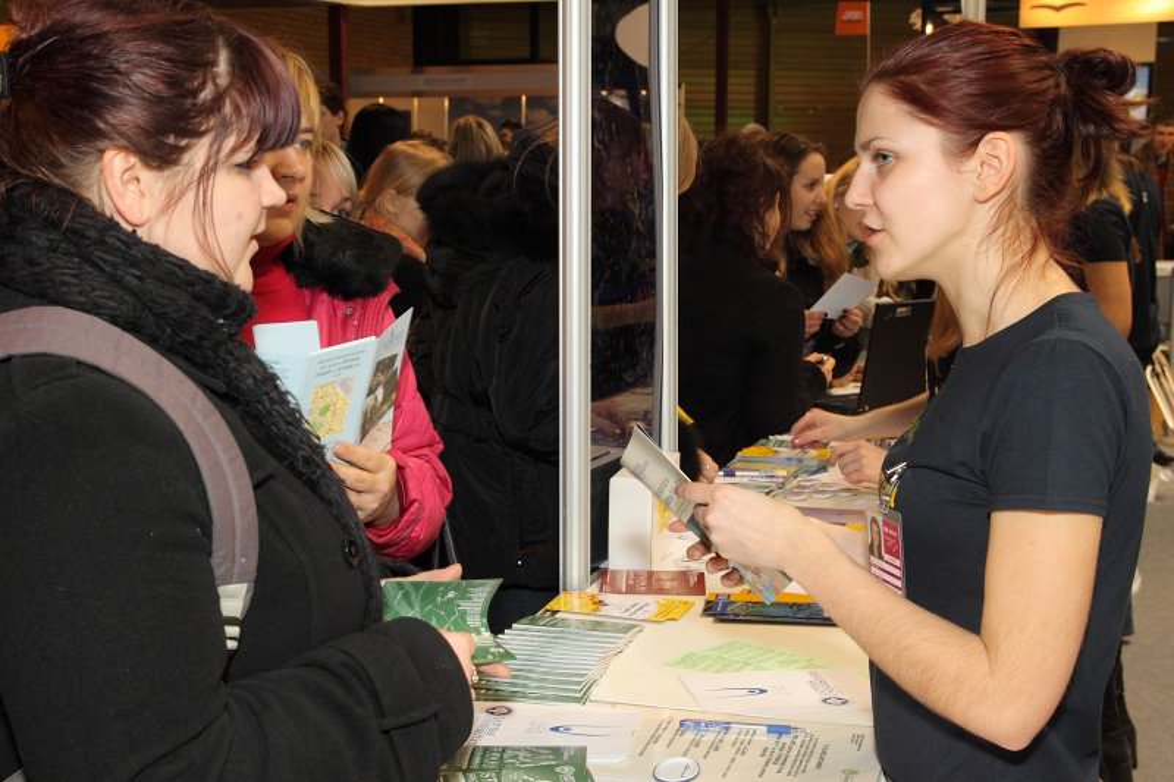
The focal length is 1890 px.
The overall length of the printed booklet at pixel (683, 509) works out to nineteen centimetres.
